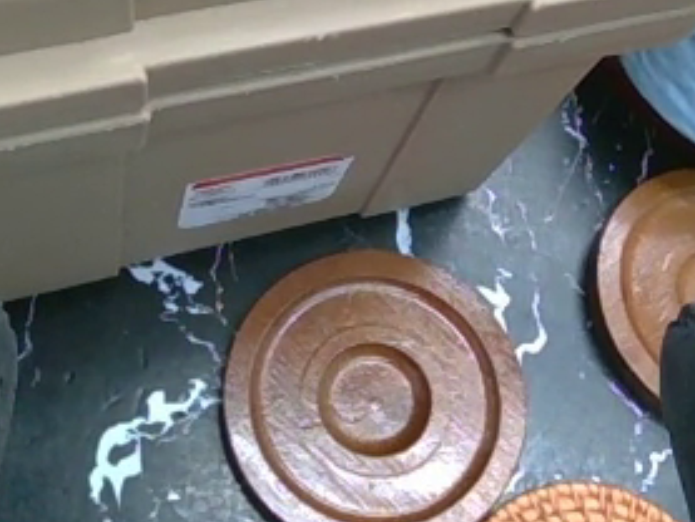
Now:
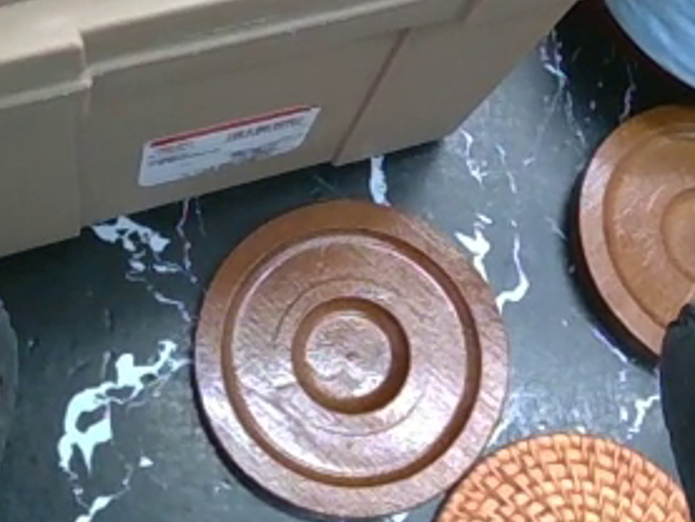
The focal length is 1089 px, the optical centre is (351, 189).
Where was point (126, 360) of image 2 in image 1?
[158, 397]
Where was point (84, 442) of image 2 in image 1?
[114, 475]
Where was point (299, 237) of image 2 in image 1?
[328, 283]
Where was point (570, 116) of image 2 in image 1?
[590, 177]
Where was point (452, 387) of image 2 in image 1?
[472, 434]
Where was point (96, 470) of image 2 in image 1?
[125, 503]
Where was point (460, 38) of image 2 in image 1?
[488, 93]
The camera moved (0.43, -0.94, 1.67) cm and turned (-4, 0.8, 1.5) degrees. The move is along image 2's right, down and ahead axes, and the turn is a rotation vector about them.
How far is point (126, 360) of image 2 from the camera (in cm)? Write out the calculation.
Same point in image 1: (158, 397)
Lens distortion: small
With the camera's turn undone = (158, 397) rotated by (4, -0.8, -1.5) degrees = (149, 325)
Disparity in y = 325 − 360 = -35 px
Pixels from centre = 325 − 189 = 136 px
Depth = (focal length × move down − pixels from centre × move ahead) / disparity = (1089 × (-0.94) − 136 × 1.67) / (-35) = (-1023.66 − 227.12) / (-35) = -1250.78 / (-35) = 35.7 cm
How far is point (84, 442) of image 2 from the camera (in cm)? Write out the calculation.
Same point in image 1: (114, 475)
Lens distortion: small
With the camera's turn undone = (114, 475) rotated by (4, -0.8, -1.5) degrees = (108, 402)
Disparity in y = 402 − 442 = -40 px
Pixels from centre = 402 − 189 = 213 px
Depth = (focal length × move down − pixels from centre × move ahead) / disparity = (1089 × (-0.94) − 213 × 1.67) / (-40) = (-1023.66 − 355.71) / (-40) = -1379.37 / (-40) = 34.5 cm
